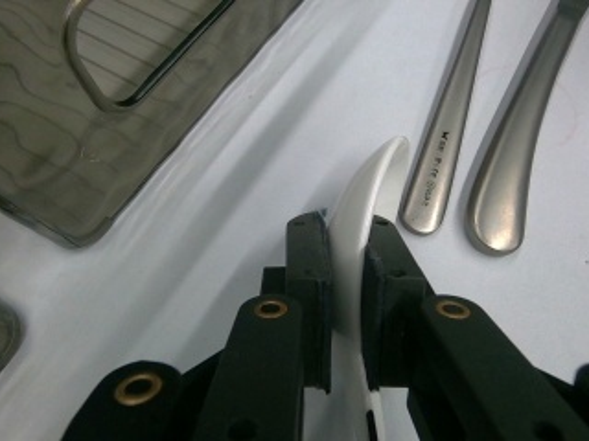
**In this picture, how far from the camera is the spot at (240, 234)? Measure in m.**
0.13 metres.

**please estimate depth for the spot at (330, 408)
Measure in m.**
0.09 metres.

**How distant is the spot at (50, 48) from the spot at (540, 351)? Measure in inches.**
6 inches.

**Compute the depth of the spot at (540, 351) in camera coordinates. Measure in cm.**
11 centimetres.

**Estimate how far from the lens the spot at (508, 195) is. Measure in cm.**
13 centimetres.

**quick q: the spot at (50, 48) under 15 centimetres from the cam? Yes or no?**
Yes.

